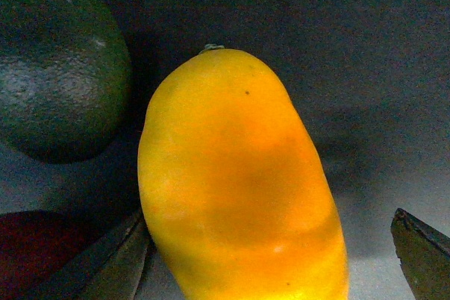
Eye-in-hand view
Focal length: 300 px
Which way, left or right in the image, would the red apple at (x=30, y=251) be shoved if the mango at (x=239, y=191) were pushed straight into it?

left

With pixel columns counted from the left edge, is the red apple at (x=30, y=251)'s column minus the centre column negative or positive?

negative

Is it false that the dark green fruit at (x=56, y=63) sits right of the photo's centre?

yes

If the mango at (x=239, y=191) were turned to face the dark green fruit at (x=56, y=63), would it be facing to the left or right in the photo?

left

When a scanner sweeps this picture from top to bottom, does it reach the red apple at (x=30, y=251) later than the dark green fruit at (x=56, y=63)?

yes

